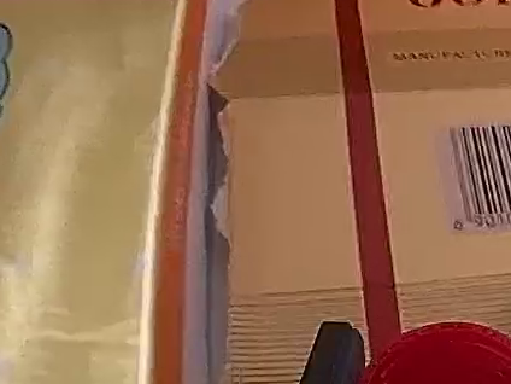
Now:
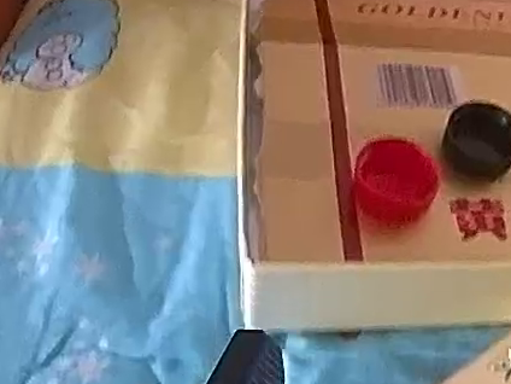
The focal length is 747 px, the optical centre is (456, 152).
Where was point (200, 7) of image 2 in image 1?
[142, 22]
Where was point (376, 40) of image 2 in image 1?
[441, 74]
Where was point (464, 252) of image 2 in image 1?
out of view
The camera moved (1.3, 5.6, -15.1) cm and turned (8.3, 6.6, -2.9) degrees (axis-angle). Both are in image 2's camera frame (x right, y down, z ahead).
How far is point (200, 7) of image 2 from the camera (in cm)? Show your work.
Match in image 1: (142, 22)
Lens distortion: too large to triangulate
Estimated depth ~ 33.7 cm
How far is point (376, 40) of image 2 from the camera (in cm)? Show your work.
Match in image 1: (441, 74)
Lens distortion: small
Without the rotation = (441, 74) rotated by (-8.3, -6.6, 2.9) degrees = (356, 180)
Disparity in y = 180 - 40 = 140 px
Pixels from centre = 180 - 152 = 28 px
Depth = (focal length * move down - pixels from centre * move ahead) / disparity = (747 * 5.6 - 28 * (-15.1)) / 140 = (4183.2 - (-422.8)) / 140 = 4606 / 140 = 32.9 cm
